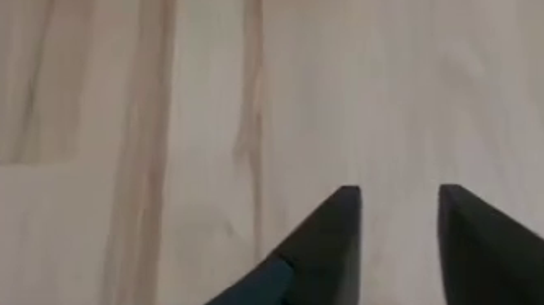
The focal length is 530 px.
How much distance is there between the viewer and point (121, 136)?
277mm

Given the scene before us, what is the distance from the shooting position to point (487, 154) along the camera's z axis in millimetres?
248

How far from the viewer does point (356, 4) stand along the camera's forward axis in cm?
28.4

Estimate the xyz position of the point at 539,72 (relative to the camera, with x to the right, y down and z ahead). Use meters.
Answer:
(0.139, -0.041, 0.257)

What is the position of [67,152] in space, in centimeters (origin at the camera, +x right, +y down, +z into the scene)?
(-10.0, -0.1, 27.9)

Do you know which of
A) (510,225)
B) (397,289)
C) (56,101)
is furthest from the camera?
(56,101)

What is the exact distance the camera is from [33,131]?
0.285m

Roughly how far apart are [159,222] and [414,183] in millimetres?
122

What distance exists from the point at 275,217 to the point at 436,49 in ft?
0.397

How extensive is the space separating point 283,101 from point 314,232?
19.3 centimetres

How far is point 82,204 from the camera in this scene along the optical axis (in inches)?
10.59

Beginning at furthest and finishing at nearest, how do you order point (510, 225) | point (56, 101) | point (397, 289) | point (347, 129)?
point (56, 101)
point (347, 129)
point (397, 289)
point (510, 225)

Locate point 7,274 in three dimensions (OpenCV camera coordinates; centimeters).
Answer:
(-11.9, 5.5, 26.3)

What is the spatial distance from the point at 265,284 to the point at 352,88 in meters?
0.212

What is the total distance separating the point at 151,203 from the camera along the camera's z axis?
0.868ft

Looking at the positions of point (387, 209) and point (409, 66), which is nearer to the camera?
point (387, 209)

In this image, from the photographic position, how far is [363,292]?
238 millimetres

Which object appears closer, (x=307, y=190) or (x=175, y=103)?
(x=307, y=190)

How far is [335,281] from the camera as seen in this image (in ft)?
0.220

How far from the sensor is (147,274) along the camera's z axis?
0.254 m

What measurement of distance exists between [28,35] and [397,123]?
0.205m

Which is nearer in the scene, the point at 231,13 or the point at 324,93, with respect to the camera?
the point at 324,93

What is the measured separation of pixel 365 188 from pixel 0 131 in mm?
186
